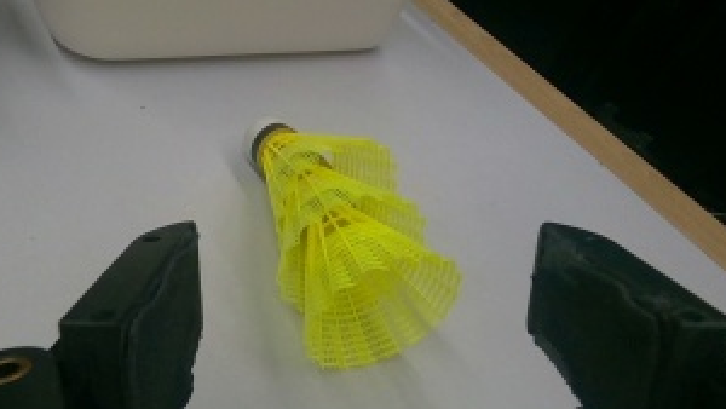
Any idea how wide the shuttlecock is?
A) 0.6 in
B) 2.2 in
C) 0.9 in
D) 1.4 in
B
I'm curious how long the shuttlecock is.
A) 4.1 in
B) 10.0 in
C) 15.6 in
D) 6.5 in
A
